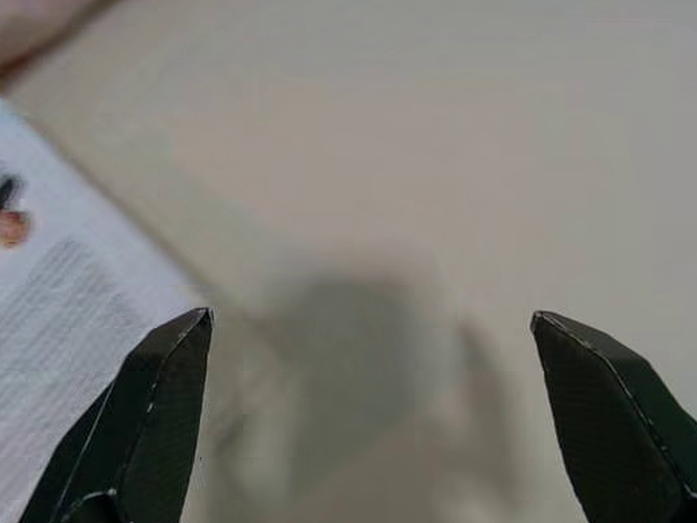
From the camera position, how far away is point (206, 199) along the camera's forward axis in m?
0.195

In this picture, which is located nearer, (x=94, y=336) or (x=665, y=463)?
(x=665, y=463)

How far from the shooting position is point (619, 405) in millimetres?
80

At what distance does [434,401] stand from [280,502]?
0.049m

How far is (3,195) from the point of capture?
0.667 feet

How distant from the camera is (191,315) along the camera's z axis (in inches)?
4.11

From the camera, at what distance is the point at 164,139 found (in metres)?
0.215

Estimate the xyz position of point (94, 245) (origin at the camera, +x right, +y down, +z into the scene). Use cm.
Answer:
(-8.9, -0.6, 18.6)

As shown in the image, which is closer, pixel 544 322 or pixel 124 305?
pixel 544 322

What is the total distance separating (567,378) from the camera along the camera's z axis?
0.319 feet

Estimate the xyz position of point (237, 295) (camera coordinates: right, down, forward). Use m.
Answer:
(-0.036, 0.011, 0.173)

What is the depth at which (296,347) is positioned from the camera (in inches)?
6.44

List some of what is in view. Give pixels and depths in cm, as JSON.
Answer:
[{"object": "booklet", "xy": [7, 344], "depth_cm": 16.8}]

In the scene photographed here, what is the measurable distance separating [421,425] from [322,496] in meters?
0.032

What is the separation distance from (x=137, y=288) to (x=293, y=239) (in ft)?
0.175

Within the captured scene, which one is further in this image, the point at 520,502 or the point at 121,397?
the point at 520,502

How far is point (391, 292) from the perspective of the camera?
6.74 inches

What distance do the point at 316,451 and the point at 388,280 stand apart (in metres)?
0.056
